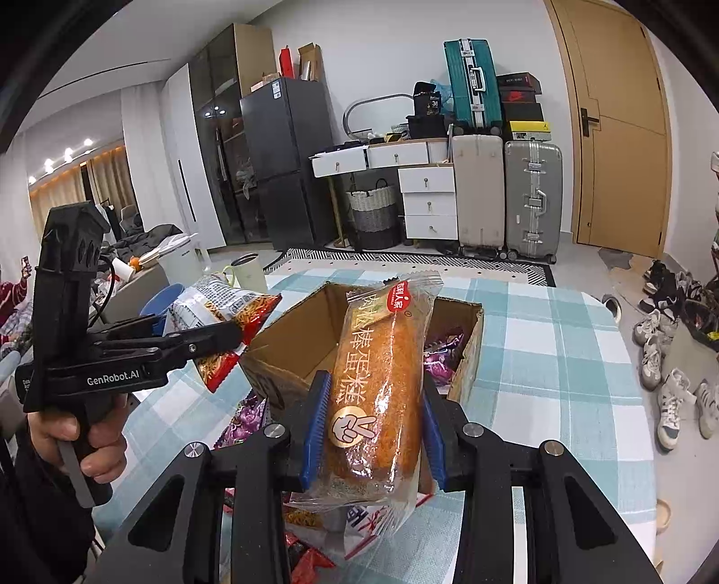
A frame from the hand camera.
> Please estimate how far the surface at (x=264, y=174) lies from the wrapped orange cake roll @ (x=382, y=373). I need it in cm.
Somewhere around 255.2 cm.
> Need to know the nearer one: the wrapped orange cake roll @ (x=382, y=373) or the box @ (x=287, y=341).
That would be the wrapped orange cake roll.
> What's the as-the-crow-flies distance from the surface at (x=389, y=79) to the box @ (x=287, y=341), in cm?
Around 234.2 cm, point to point.
